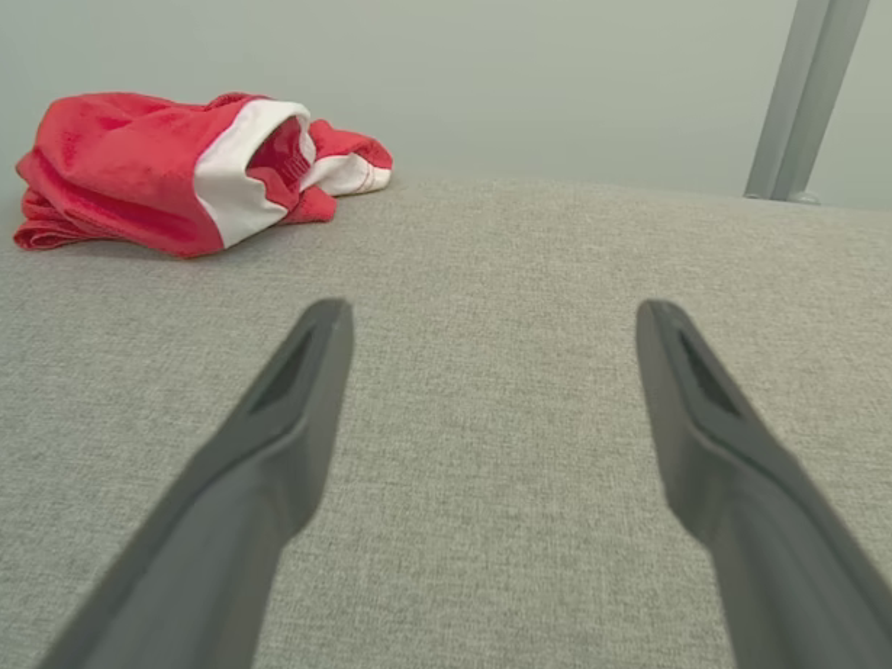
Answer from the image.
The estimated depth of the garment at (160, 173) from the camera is 12 in.
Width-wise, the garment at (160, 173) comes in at 3 in.
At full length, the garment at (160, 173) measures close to 7 in.
